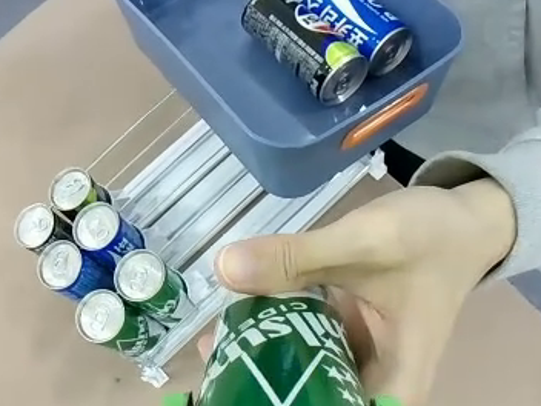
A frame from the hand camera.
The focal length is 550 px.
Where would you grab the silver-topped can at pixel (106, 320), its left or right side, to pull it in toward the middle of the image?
right
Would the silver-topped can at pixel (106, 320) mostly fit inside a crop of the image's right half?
no
